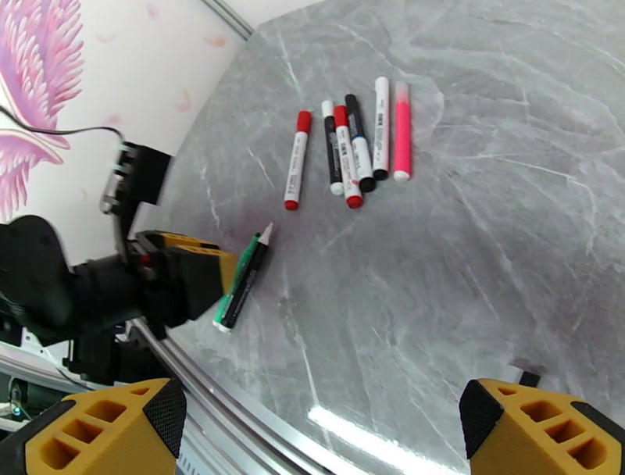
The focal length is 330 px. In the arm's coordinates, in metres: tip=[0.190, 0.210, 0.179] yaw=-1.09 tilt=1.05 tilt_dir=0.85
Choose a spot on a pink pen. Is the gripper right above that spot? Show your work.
Pink pen: at (402, 172)
Where the gripper would land: (448, 387)
Offset right in the picture ≈ -0.011 m
Offset up in the picture ≈ 0.194 m
Picture right, in the arm's axes = (cos(yaw), sin(yaw)) = (cos(-1.09), sin(-1.09)) = (0.462, -0.887)
Picture up, in the arm's axes = (-sin(yaw), cos(yaw)) = (0.887, 0.462)
Move = offset right · picture right + offset up · picture up = -0.011 · (0.462, -0.887) + 0.194 · (0.887, 0.462) = (0.167, 0.099) m
Target = tip + move = (0.190, 0.210) + (0.167, 0.099) = (0.357, 0.309) m
Distance to move = √(0.167² + 0.099²) = 0.194 m
Lined up (within 0.02 m)? 0.194 ≥ 0.02, so no
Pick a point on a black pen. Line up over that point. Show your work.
Black pen: at (229, 320)
Where the gripper would land: (448, 387)
Offset right in the picture ≈ -0.232 m
Offset up in the picture ≈ 0.084 m
Picture right, in the arm's axes = (cos(yaw), sin(yaw)) = (cos(-1.09), sin(-1.09)) = (0.462, -0.887)
Picture up, in the arm's axes = (-sin(yaw), cos(yaw)) = (0.887, 0.462)
Move = offset right · picture right + offset up · picture up = -0.232 · (0.462, -0.887) + 0.084 · (0.887, 0.462) = (-0.033, 0.245) m
Target = tip + move = (0.190, 0.210) + (-0.033, 0.245) = (0.157, 0.455) m
Distance to move = √((-0.033)² + 0.245²) = 0.247 m
Lined up before moving (within 0.02 m)? 0.247 ≥ 0.02, so no
